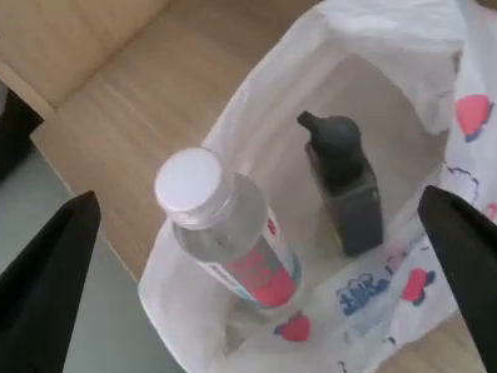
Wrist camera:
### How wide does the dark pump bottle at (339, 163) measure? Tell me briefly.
About 3 cm, judging by the image.

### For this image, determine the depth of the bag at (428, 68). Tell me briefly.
The camera is 32 cm from the bag at (428, 68).

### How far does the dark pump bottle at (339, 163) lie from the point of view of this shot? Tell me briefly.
About 26 cm.

